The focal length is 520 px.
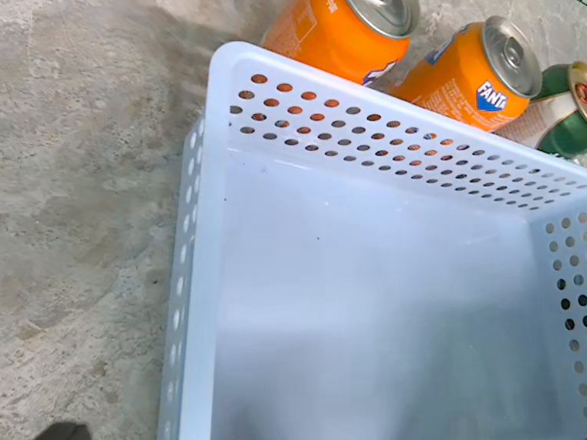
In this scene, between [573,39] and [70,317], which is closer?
[70,317]

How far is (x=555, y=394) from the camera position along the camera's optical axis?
401mm

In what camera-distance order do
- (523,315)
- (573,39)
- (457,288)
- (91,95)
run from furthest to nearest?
(573,39) → (523,315) → (457,288) → (91,95)

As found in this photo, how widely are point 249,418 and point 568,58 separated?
549 mm

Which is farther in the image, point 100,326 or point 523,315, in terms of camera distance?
point 523,315

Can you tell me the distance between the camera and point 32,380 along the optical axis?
0.243 meters

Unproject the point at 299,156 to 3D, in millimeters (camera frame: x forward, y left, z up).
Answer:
(329, -5, 39)

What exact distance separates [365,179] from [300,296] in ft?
0.312

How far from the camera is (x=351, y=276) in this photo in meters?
0.334

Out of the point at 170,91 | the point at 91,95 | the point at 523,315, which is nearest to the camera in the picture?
the point at 91,95

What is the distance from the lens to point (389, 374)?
0.329 metres

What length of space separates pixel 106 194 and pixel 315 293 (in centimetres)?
12.9

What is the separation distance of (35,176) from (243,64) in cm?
11.3

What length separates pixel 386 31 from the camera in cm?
25.5

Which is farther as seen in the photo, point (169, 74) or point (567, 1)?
point (567, 1)

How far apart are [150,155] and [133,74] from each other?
48mm

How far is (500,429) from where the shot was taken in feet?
1.192

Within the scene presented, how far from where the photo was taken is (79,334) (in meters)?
0.255

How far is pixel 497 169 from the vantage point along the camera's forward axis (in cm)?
35.4

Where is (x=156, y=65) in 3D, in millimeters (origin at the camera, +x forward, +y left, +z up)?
(310, 80, 87)

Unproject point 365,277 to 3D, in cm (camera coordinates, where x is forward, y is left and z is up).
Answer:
(34.1, -4.8, -3.4)

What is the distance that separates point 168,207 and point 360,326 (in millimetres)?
134

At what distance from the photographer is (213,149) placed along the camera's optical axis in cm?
22.1
